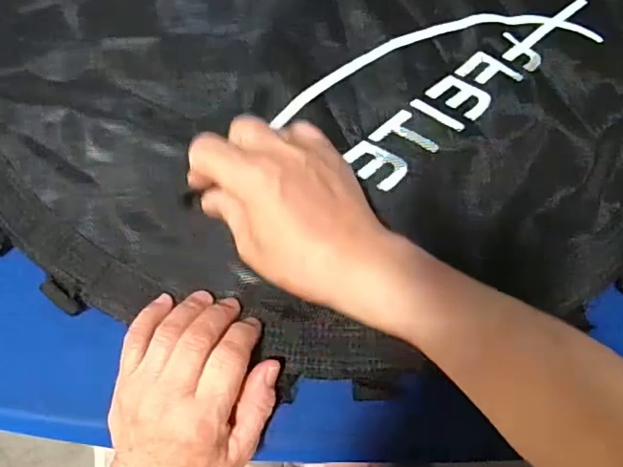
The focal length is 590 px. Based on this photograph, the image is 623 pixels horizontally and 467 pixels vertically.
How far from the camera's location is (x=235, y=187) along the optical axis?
1.135 feet

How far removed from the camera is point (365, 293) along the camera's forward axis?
332 mm

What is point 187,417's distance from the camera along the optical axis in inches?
13.08

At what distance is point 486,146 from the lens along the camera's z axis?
45.0 cm

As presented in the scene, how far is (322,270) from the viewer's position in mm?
336

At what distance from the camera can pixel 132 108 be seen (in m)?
0.423

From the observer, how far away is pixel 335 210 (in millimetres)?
339

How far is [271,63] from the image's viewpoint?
0.454 meters
